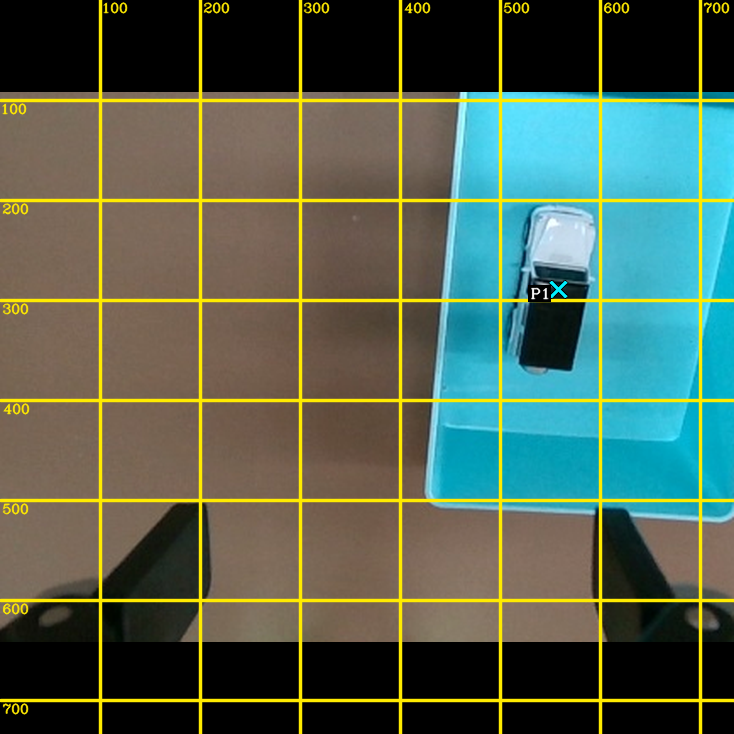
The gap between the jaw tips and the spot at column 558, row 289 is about 327 millimeters.
